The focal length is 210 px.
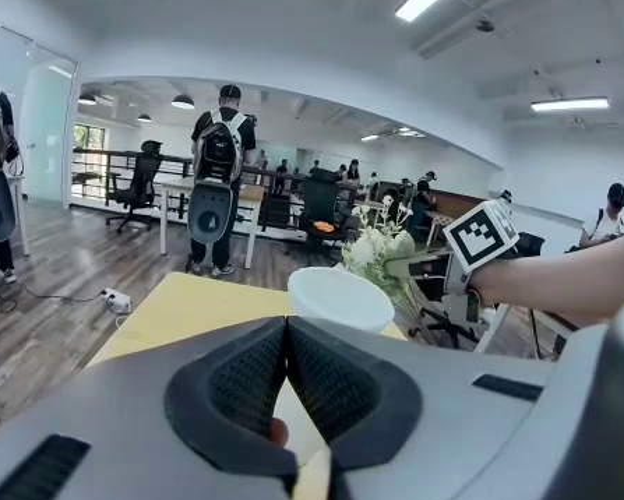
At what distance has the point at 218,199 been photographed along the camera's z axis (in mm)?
1468

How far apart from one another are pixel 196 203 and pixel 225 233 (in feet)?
1.354

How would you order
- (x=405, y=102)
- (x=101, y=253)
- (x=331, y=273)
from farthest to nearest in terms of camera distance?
(x=405, y=102)
(x=101, y=253)
(x=331, y=273)

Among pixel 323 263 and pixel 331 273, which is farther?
pixel 323 263

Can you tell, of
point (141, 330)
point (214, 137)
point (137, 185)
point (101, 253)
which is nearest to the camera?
point (141, 330)

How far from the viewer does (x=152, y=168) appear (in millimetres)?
2156

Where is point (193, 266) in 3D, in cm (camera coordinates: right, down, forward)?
(-112.7, 18.4, 185.0)

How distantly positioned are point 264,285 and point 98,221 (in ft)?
9.196

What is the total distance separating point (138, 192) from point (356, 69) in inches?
147.43

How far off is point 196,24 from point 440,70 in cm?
444.1

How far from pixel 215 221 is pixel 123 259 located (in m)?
1.279

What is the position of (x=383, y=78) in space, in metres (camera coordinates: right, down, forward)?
(1.283, -2.783, 2.770)

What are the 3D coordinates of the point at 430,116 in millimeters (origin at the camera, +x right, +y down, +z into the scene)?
(2266, -2344, 3185)

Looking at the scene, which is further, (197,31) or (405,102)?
(405,102)

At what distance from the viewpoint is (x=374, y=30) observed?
236.3cm

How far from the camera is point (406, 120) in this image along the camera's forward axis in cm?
311.0

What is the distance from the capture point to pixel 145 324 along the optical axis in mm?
348

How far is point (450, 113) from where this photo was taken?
325.8cm

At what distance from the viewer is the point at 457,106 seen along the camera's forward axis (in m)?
3.242

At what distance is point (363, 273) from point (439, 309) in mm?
2497

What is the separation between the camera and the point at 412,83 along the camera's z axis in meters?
2.891

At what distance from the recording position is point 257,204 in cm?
198.9

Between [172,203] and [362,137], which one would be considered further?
[362,137]
